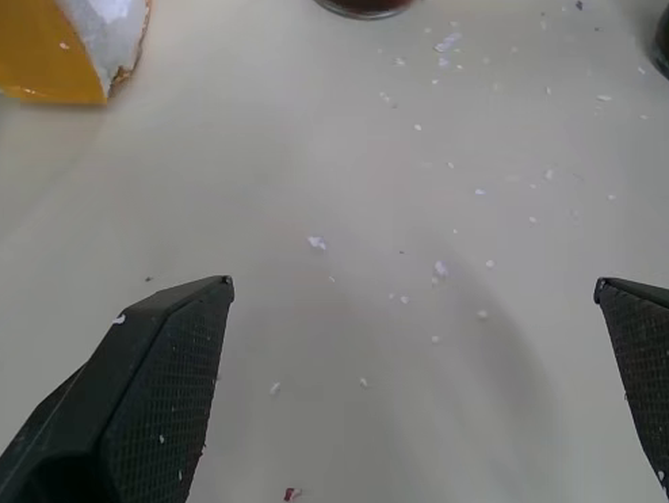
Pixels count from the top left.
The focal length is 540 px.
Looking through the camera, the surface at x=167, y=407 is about 0.073 metres away.
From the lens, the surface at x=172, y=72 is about 0.219 metres away.
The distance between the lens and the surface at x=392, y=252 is 0.177 metres.
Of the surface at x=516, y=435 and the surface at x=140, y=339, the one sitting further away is the surface at x=516, y=435.
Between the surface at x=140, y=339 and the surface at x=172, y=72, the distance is 0.173 metres.
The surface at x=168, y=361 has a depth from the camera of 0.074 metres.
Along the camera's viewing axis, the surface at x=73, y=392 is 0.065 metres out.
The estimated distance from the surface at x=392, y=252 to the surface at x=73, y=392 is 0.124 metres.
